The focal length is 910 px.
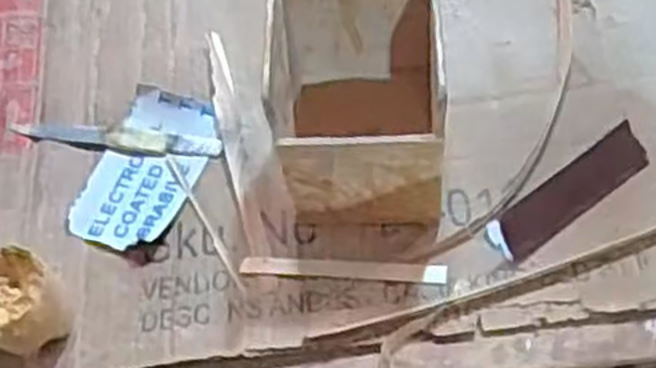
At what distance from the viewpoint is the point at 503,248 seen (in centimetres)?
62.1

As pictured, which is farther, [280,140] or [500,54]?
[500,54]

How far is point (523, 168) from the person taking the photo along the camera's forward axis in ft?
2.14

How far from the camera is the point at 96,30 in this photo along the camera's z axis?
2.457 ft

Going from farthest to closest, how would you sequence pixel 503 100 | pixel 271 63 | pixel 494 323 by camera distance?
pixel 503 100 > pixel 494 323 > pixel 271 63

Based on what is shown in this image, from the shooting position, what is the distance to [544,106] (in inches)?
26.73

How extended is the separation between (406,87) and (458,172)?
73mm

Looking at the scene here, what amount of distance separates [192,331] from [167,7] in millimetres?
286

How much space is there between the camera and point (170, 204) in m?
0.66

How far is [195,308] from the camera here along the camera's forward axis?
61.9 centimetres

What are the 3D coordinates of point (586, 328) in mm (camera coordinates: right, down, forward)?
(172, 96, 602)

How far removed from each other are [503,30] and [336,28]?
164 millimetres

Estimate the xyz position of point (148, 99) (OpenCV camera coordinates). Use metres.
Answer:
(-0.137, -0.065, 0.703)

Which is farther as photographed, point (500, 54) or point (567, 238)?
point (500, 54)

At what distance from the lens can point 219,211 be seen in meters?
0.66

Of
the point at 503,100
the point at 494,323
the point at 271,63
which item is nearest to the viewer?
the point at 271,63

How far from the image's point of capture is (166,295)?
62.8 centimetres

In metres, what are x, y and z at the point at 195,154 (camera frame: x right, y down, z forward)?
(-0.098, -0.022, 0.683)

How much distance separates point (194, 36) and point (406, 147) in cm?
25.8

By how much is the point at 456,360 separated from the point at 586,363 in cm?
8.5

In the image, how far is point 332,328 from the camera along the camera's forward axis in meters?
0.60

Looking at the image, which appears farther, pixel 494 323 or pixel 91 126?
pixel 91 126

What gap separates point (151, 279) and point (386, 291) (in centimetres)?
16.2
